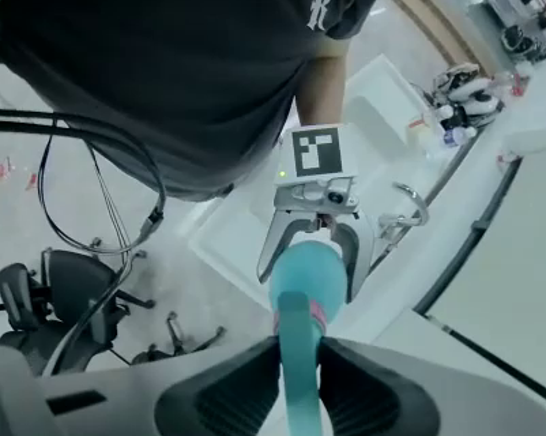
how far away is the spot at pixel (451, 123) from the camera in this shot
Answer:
59.3 inches
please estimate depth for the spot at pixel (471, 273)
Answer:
35.8 inches
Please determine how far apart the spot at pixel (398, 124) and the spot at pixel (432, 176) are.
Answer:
10.1 inches
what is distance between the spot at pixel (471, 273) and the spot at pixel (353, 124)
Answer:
46.1 inches
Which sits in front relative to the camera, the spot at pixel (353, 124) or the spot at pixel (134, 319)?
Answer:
The spot at pixel (353, 124)
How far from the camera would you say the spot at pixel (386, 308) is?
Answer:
47.4 inches
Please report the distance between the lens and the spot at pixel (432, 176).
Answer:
27.4 inches
